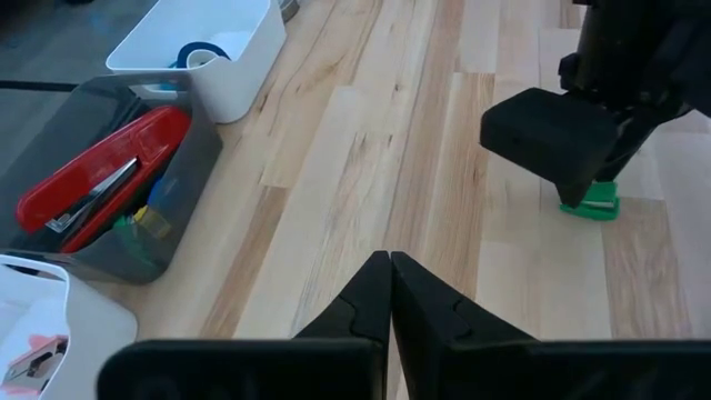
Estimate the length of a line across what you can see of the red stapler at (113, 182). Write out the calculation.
Actual span ~ 5.8 cm
Opposite edges: (88, 149), (128, 202)
Span in pixels = sqrt((128 - 88)**2 + (202 - 149)**2) = 66 px
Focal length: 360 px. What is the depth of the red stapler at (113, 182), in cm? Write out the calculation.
Depth = focal length * actual span / span in pixels = 360 * 5.8 / 66 = 31.6 cm
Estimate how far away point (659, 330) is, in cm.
23.2
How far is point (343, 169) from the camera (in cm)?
35.0
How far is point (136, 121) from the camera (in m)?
0.34
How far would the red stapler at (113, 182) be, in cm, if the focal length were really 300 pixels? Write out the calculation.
Depth = focal length * actual span / span in pixels = 300 * 5.8 / 66 = 26.4 cm
